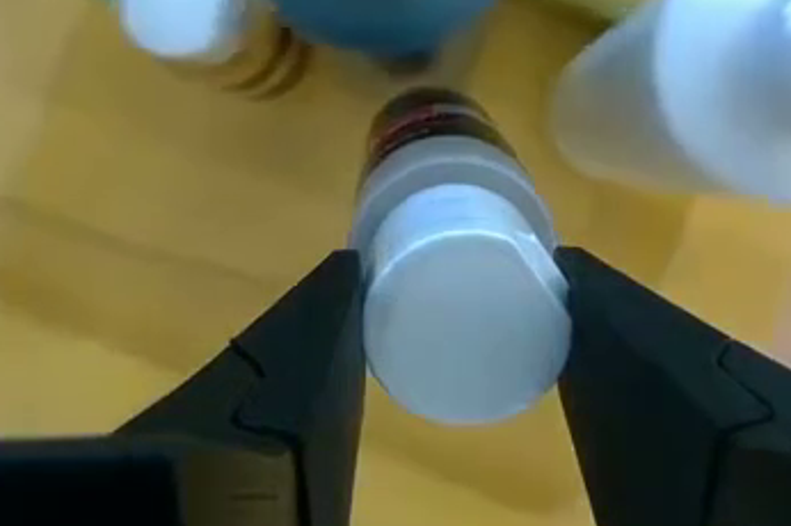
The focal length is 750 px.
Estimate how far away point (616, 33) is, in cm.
17.0
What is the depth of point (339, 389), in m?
0.08
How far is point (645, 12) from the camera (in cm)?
14.6
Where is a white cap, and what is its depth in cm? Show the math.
Position in the image: (465, 293)
Endpoints: (366, 305), (563, 305)
Size in pixels = 563 - 366 = 197 px
Physical size ~ 2.4 cm
Distance = focal length * physical size / size in pixels = 750 * 2.4 / 197 = 9.1 cm
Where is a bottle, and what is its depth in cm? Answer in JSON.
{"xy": [769, 85], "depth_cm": 11.3}
